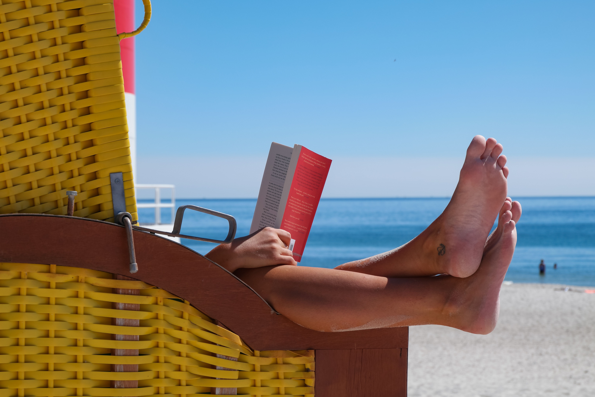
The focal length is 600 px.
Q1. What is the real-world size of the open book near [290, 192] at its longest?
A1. 20.2 cm.

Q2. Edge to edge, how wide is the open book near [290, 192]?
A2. About 10.6 cm.

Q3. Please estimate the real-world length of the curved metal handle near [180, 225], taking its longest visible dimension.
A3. That's around 14.1 cm.

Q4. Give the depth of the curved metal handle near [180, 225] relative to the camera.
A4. About 79.2 cm.

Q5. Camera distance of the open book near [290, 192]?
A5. Around 106.7 cm.

